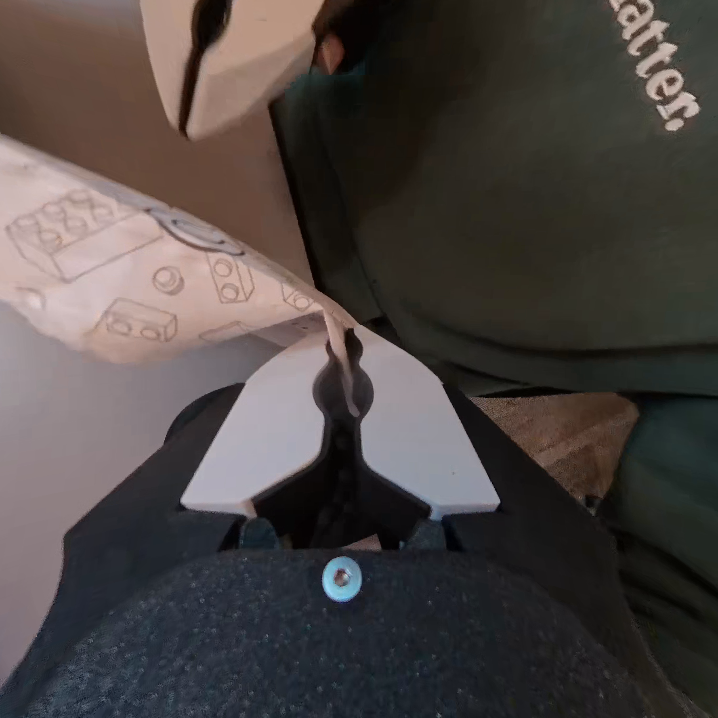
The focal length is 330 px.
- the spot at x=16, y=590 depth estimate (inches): 7
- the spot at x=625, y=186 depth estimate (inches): 6
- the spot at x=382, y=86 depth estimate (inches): 9
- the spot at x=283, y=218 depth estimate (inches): 10
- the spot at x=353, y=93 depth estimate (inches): 9
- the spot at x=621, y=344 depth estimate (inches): 7
